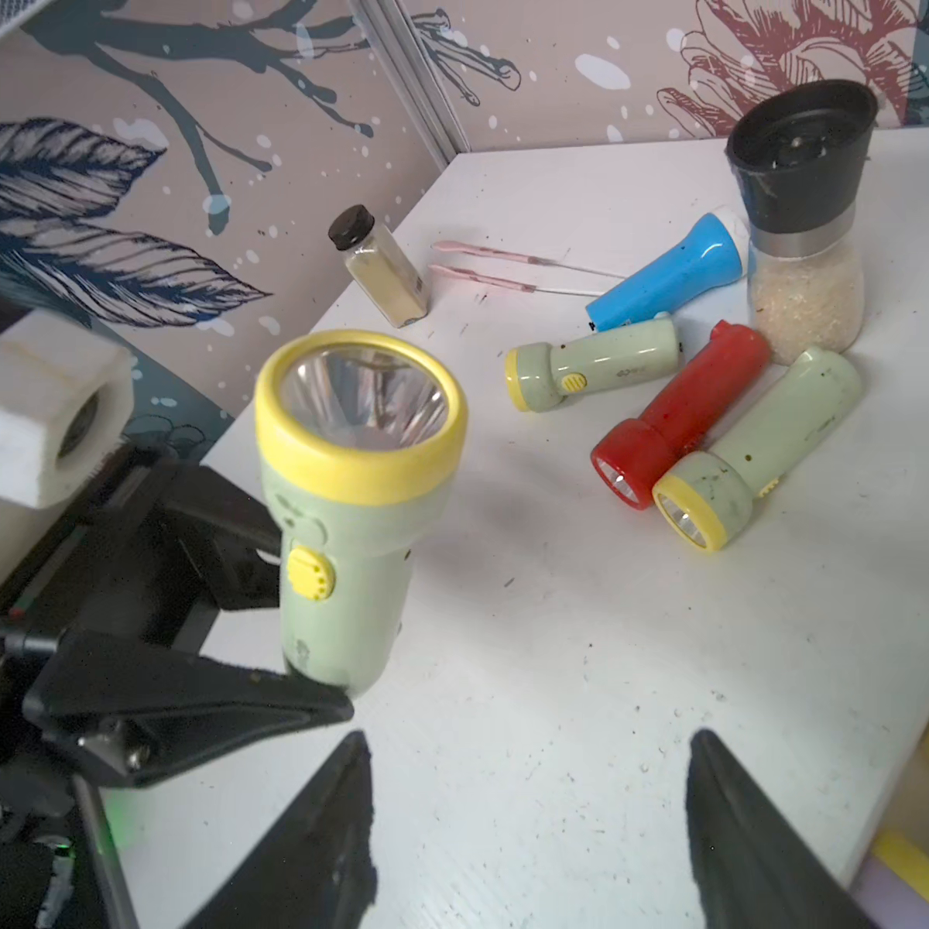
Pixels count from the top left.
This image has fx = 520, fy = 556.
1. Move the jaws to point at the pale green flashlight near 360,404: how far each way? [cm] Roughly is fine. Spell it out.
left four centimetres, then up five centimetres
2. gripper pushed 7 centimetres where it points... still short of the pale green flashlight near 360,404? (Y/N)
N
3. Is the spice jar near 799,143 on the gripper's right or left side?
right
